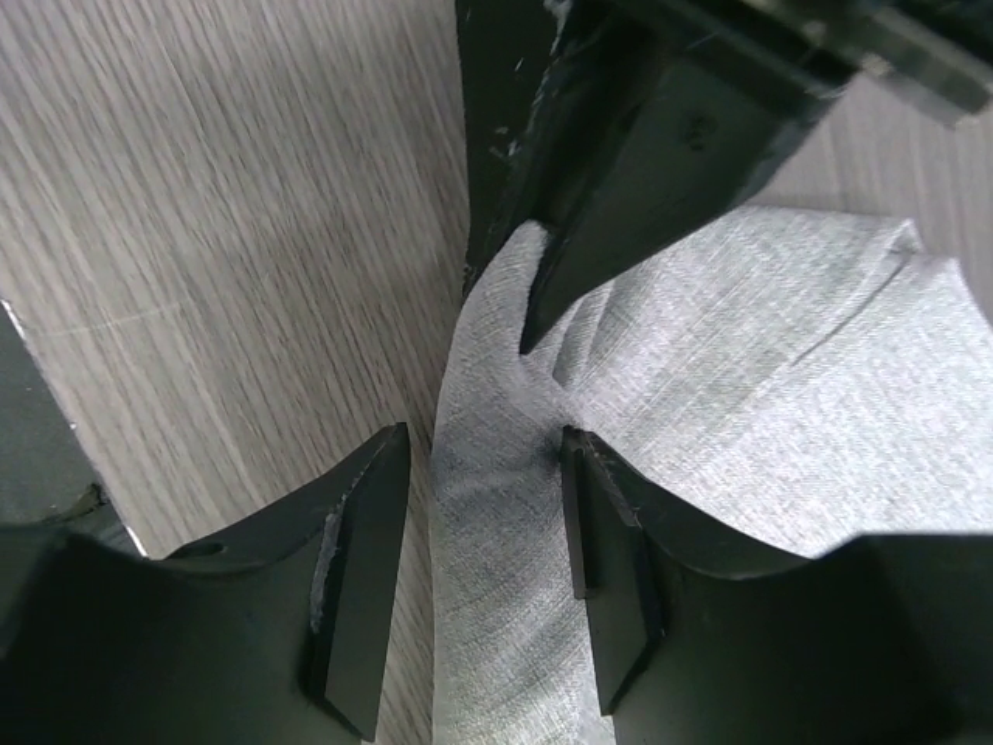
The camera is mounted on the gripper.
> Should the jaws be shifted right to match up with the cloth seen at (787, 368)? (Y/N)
Y
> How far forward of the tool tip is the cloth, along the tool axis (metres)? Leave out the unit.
0.045
